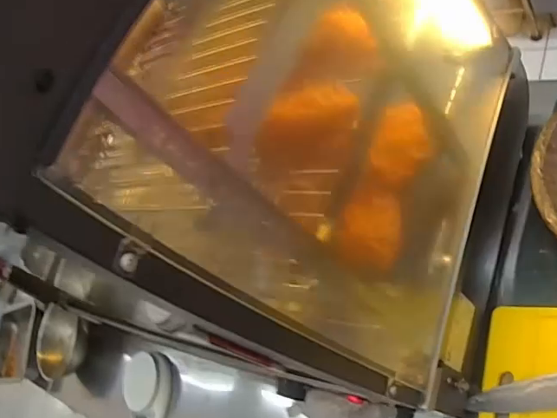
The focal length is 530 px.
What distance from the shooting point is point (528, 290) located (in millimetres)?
603

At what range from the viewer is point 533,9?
1738mm

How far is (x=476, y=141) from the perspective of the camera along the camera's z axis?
0.57 metres

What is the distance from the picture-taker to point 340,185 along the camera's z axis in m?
0.43

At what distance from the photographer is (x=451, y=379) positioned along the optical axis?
528 mm
